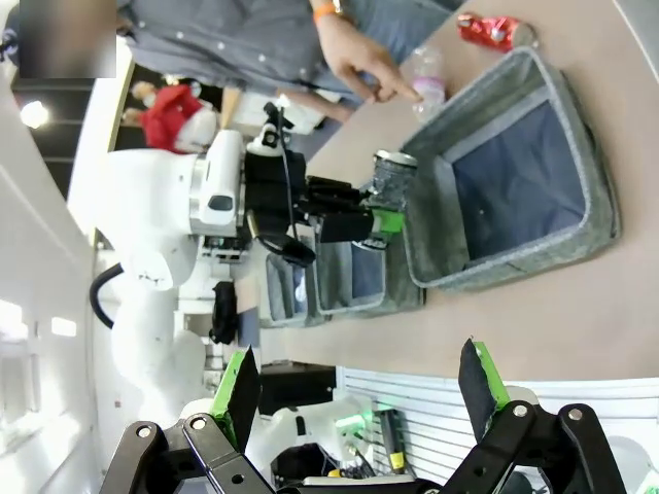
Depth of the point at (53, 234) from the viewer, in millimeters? Around 3369 millimeters.
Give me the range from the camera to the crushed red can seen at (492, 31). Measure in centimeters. Around 41.6 centimeters.
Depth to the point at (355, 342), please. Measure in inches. Around 32.7 inches.
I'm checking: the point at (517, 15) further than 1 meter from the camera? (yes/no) No.
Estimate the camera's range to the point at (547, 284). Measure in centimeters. Around 40.5 centimeters.
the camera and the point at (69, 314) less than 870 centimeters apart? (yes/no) Yes.
